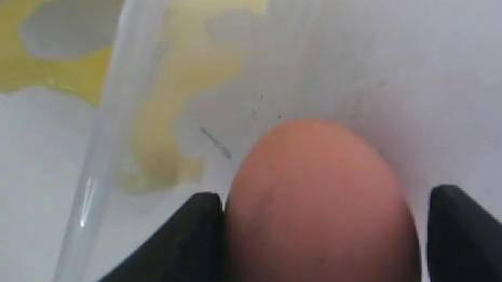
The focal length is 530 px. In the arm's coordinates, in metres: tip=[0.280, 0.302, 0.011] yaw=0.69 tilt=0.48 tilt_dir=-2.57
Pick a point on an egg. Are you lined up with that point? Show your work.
Egg: pixel (322, 237)
Going straight down, the gripper lands at: (324, 229)
Offset right in the picture ≈ 0.008 m
Offset up in the picture ≈ 0.011 m
Picture right, in the arm's axes = (cos(yaw), sin(yaw)) = (cos(0.69), sin(0.69)) = (0.771, 0.637)
Picture up, in the arm's axes = (-sin(yaw), cos(yaw)) = (-0.637, 0.771)
Move = offset right * picture right + offset up * picture up = 0.008 * (0.771, 0.637) + 0.011 * (-0.637, 0.771) = (-0.001, 0.014) m
Target = tip + move = (0.280, 0.302) + (-0.001, 0.014) = (0.279, 0.316) m
Distance to move = sqrt((-0.001)^2 + 0.014^2) = 0.014 m
Lined up (within 0.02 m)? 0.014 < 0.02, so yes
